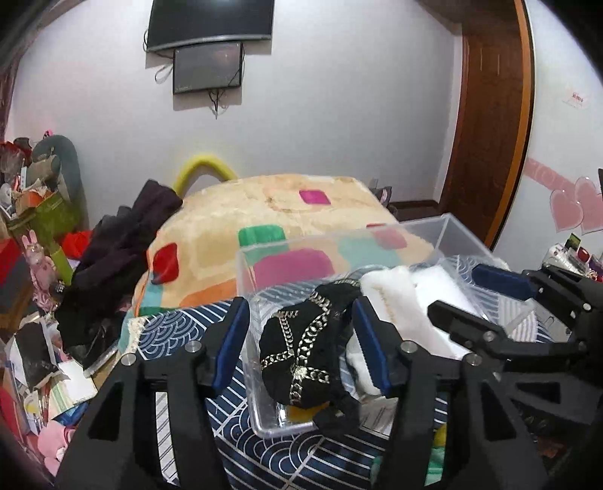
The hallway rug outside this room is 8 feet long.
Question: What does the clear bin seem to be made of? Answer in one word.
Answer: Plastic

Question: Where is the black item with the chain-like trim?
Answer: It is in the clear bin.

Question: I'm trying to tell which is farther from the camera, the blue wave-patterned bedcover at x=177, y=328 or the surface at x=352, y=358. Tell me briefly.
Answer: The blue wave-patterned bedcover at x=177, y=328, I'd say.

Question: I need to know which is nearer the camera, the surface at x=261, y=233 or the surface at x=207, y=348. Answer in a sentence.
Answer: The nearer one is the surface at x=207, y=348.

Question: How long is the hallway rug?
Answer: 8 feet

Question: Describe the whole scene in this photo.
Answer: The photo shows a cluttered room with a patterned cloth-covered surface, on which a clear bin holds a black item with chain-like trim and some white cloth. Black and blue robot grippers reach in from the front and right. Behind are a pale wall with dark screen-like panels, a brown door, and a pile of assorted items on the left.

